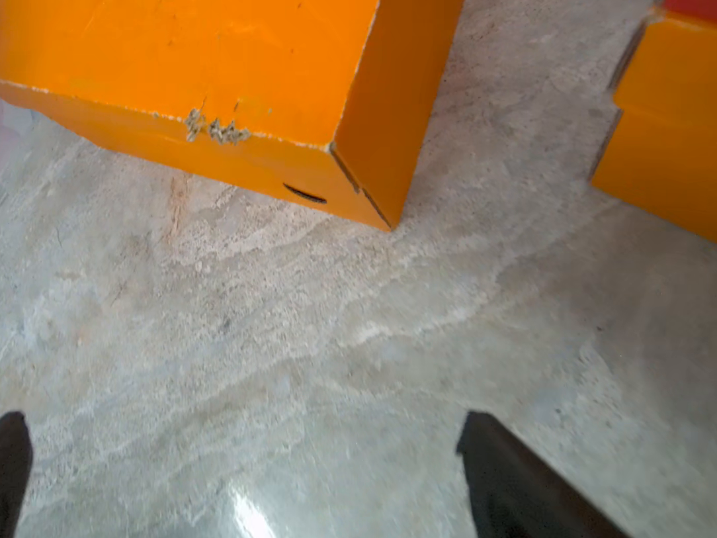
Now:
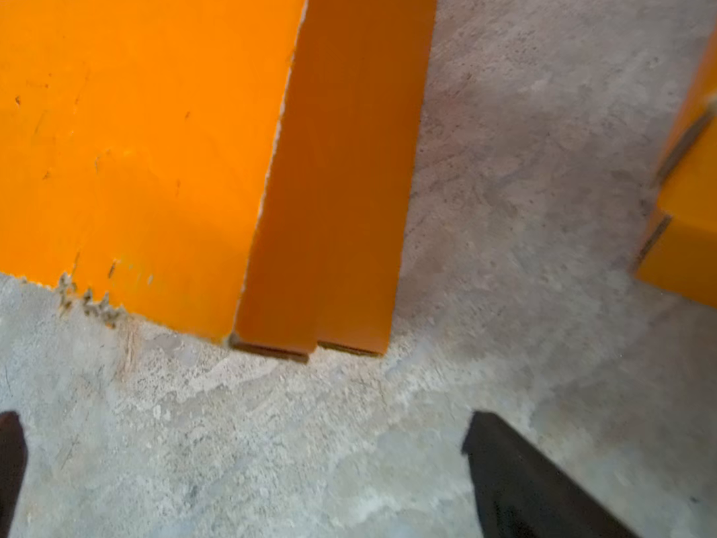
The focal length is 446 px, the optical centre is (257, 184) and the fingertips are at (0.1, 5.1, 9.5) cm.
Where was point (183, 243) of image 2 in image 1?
[295, 88]
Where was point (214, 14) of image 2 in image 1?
out of view
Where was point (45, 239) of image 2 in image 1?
[174, 87]
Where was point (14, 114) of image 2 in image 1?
out of view
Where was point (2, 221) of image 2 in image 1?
[130, 77]
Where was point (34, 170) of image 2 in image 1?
[157, 39]
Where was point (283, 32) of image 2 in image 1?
out of view
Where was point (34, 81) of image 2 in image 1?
out of view
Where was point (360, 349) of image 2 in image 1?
[383, 217]
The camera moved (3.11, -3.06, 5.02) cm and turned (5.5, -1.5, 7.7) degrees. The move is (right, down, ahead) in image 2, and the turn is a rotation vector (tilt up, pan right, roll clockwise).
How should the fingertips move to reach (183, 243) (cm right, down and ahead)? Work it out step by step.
Same point in image 1: (295, 88)
Lens distortion: small, but non-square pixels can throw off triangulation
Depth by eye ≈ 10.9 cm
Right of the camera = (x − centre x) × depth ÷ focal length = (183 − 257) × 10.9 ÷ 446 = -1.8 cm
Down from the camera = (y − centre y) × depth ÷ focal length = (243 − 184) × 10.9 ÷ 446 = 1.4 cm
Offset = (right, down, depth) − fingertips = (-1.8, 1.4, 10.9) − (0.1, 5.1, 9.5) = (-1.9, -3.7, 1.4) cm
Would the fingertips close on that exact spot? no
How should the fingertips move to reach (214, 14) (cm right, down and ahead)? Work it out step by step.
Same point in image 1: out of view, so can't triangulate
Depth by eye ≈ 13.3 cm
Right of the camera ≈ -1.3 cm
Down from the camera ≈ -4.7 cm
Offset = (right, down, depth) − fingertips = (-1.3, -4.7, 13.3) − (0.1, 5.1, 9.5) = (-1.4, -9.8, 3.8) cm
Would the fingertips close on that exact spot? no
